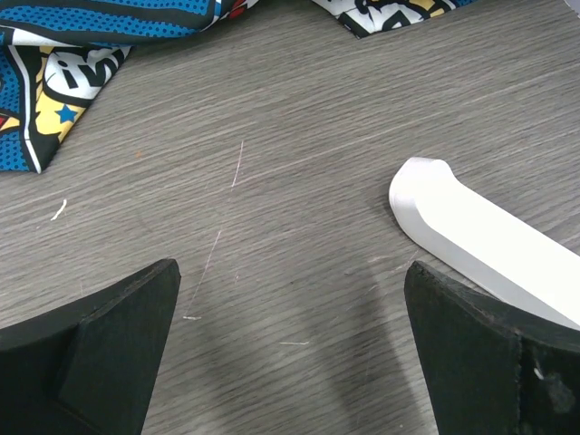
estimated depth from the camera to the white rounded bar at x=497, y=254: 17.1 cm
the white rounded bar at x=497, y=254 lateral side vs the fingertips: right
